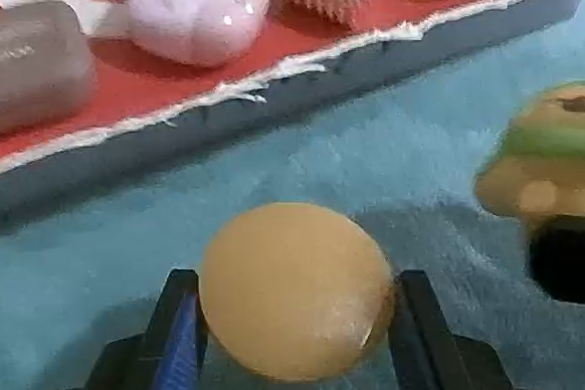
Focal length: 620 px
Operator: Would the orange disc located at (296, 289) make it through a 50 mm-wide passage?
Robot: yes
